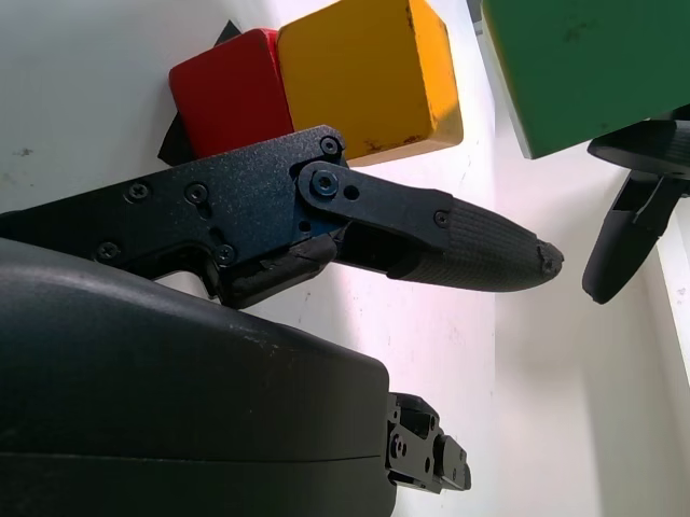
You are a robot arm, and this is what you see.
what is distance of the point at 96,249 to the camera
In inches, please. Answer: 2.8 inches
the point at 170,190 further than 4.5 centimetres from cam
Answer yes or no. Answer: Yes
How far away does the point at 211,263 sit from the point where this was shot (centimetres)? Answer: 7.9 centimetres
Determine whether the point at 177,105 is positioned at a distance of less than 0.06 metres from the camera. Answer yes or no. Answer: No
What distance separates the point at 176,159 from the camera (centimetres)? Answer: 15.7 centimetres
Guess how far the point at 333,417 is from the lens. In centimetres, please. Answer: 7.9 centimetres
